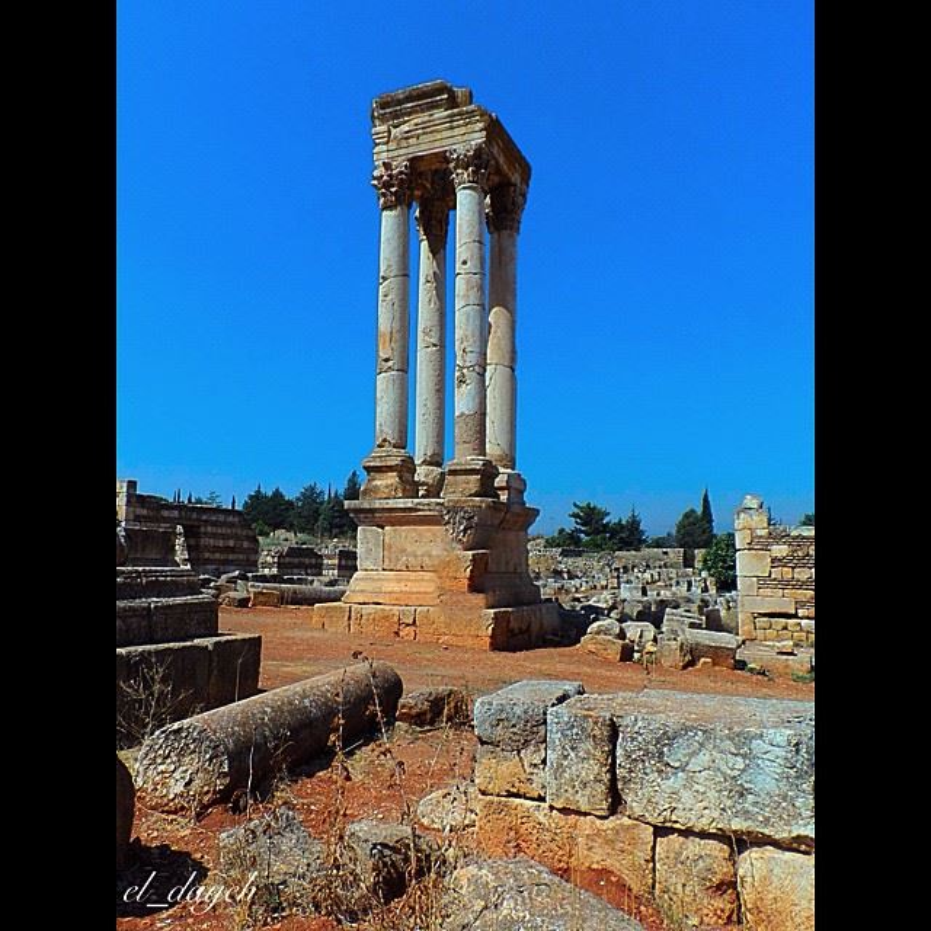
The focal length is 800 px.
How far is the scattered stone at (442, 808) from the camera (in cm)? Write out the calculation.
Opposite edges: (416, 809), (476, 809)
Physical size ≈ 30.5 cm
Size in pixels = 476 - 416 = 60 px
Distance = focal length × physical size / size in pixels = 800 × 30.5 / 60 = 406.7 cm
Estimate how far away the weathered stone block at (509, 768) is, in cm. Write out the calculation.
Opposite edges: (473, 772), (545, 772)
Physical size ≈ 33.9 cm
Size in pixels = 545 - 473 = 72 px
Distance = focal length × physical size / size in pixels = 800 × 33.9 / 72 = 376.7 cm
